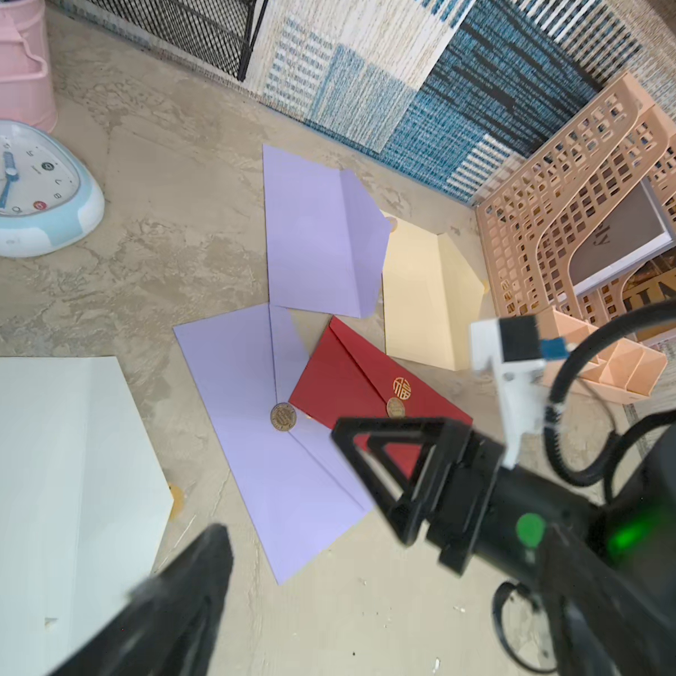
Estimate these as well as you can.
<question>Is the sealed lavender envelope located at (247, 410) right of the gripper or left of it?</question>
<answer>Left for the sealed lavender envelope located at (247, 410).</answer>
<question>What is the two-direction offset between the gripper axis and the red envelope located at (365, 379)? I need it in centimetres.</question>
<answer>The alignment correction needed for the red envelope located at (365, 379) in the gripper's own frame is 2.7 centimetres to the left and 14.7 centimetres down.</answer>
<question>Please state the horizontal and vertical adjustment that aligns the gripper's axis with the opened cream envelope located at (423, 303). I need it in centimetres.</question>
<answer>In gripper coordinates, pointing the fingers straight at the opened cream envelope located at (423, 303) calls for a shift of 4.6 centimetres to the right and 11.9 centimetres down.</answer>
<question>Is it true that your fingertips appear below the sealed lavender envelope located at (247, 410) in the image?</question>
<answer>Yep.</answer>
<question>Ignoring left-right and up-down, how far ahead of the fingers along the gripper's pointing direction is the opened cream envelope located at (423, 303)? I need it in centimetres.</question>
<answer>I'd say 41.6 centimetres.</answer>
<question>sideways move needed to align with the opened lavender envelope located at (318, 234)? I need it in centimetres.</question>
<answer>8.8 centimetres to the left.</answer>
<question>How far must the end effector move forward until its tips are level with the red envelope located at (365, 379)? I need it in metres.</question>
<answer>0.284 metres ahead.</answer>
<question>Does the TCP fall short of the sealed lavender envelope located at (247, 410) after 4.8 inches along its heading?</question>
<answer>Yep.</answer>
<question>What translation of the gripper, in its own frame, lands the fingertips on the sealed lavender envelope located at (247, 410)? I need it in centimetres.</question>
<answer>Shift 12.6 centimetres to the left, 12.4 centimetres down and 20.5 centimetres forward.</answer>
